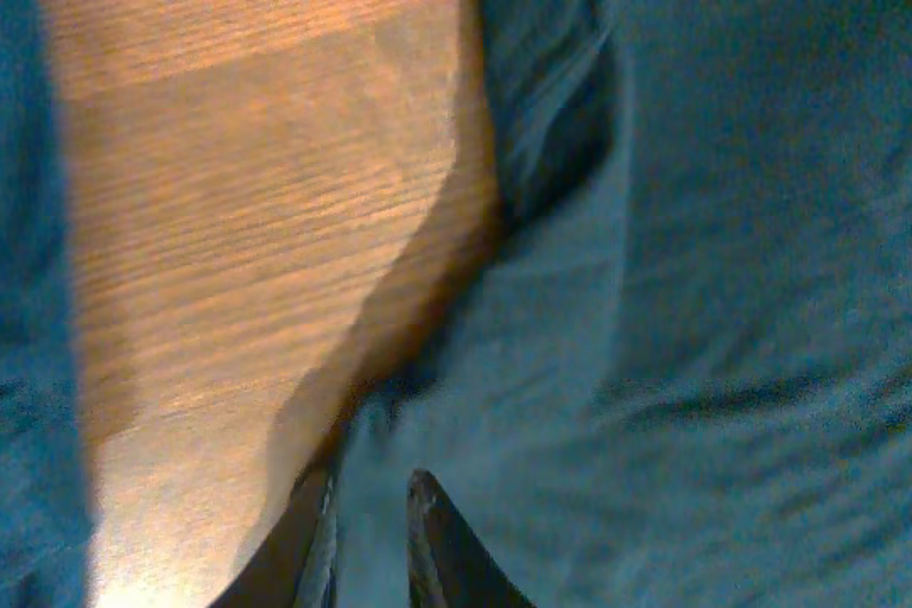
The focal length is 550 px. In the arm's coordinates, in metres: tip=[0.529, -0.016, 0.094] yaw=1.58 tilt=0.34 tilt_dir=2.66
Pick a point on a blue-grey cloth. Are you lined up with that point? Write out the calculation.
Blue-grey cloth: at (651, 406)
Spot straight below the gripper: (326, 357)
Gap right in the picture ≈ 0.130 m
Gap up in the picture ≈ -0.025 m
Picture right, in the arm's axes = (cos(yaw), sin(yaw)) = (cos(1.58), sin(1.58)) = (-0.009, 1.000)
Picture up, in the arm's axes = (-sin(yaw), cos(yaw)) = (-1.000, -0.009)
Move = gap right * picture right + gap up * picture up = 0.130 * (-0.009, 1.000) + (-0.025) * (-1.000, -0.009) = (0.024, 0.130) m
Goal = tip + move = (0.529, -0.016) + (0.024, 0.130) = (0.553, 0.114) m
Distance to move = sqrt(0.024^2 + 0.130^2) = 0.132 m
Lined up (within 0.02 m)? 0.132 >= 0.02, so no
